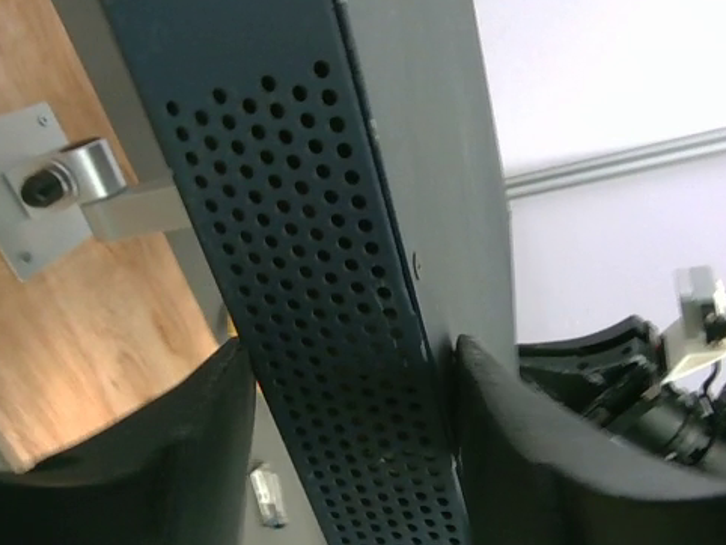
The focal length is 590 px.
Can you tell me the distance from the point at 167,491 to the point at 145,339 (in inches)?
17.32

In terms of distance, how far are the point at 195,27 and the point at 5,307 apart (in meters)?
0.338

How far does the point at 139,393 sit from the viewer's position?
463mm

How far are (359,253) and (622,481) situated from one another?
68 millimetres

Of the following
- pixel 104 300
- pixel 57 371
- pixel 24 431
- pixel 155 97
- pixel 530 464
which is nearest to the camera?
pixel 530 464

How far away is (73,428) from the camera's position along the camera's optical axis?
399mm

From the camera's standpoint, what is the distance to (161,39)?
0.344 ft

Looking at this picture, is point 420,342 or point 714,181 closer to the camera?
point 420,342

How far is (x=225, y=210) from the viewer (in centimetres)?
11.9

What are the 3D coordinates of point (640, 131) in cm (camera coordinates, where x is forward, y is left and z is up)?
(92.3, -43.4, 22.0)

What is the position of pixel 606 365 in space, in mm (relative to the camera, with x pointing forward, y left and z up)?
(417, -171, -65)

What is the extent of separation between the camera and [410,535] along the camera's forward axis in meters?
0.154

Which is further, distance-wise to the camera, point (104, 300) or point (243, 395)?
point (104, 300)

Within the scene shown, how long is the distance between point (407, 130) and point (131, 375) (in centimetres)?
39.4

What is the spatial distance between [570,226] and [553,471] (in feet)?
3.107

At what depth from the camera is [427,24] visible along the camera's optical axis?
18.9cm

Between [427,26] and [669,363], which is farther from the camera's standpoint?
[669,363]

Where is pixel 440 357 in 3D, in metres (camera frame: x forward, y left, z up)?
(0.135, -0.018, -0.019)

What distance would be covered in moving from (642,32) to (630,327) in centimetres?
58.2

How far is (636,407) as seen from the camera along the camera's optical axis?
410mm

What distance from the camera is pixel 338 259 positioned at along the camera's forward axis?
119 mm

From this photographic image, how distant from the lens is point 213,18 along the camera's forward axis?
0.333ft

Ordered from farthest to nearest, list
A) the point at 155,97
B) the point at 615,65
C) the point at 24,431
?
the point at 615,65
the point at 24,431
the point at 155,97
